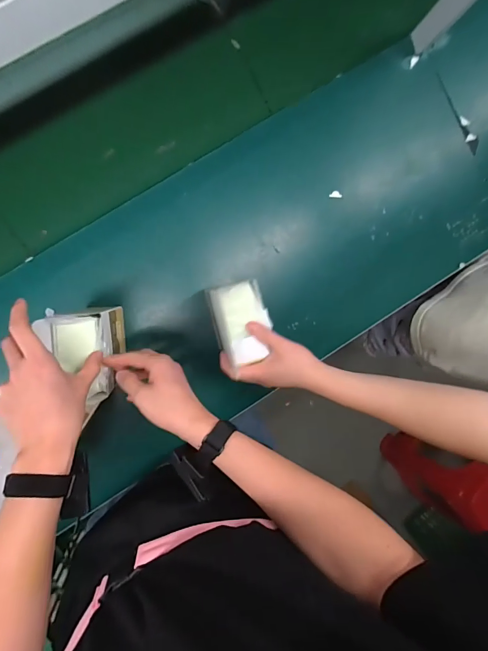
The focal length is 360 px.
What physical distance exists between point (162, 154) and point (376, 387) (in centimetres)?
52.7

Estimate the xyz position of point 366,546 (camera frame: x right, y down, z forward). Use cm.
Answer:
(11.8, 21.4, 34.9)

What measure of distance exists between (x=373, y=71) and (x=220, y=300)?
545 millimetres

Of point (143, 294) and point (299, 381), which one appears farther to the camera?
point (143, 294)

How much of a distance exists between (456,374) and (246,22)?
0.749m

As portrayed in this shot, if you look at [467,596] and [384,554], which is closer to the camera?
[384,554]

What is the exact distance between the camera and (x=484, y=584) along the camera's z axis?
135.2cm

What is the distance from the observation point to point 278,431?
1.590 meters

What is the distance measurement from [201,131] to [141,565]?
2.165 ft

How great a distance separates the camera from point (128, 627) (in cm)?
30.9

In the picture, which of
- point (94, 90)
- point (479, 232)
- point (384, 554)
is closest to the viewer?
point (384, 554)

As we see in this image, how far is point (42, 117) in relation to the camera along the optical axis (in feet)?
1.956

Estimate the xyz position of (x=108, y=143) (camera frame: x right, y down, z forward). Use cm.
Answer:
(-23.3, -31.3, 62.1)

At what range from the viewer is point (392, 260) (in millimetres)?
724

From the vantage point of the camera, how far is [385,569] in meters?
0.340

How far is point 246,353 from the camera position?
0.528m

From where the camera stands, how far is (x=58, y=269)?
25.27 inches

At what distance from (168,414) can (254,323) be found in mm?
177

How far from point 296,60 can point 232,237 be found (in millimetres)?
334

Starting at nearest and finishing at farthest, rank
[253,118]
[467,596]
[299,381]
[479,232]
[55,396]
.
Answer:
[55,396] < [299,381] < [253,118] < [479,232] < [467,596]

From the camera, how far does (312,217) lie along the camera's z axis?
0.686 meters

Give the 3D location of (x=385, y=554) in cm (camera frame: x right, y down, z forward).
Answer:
(13.6, 21.9, 34.6)

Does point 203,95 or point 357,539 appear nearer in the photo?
point 357,539
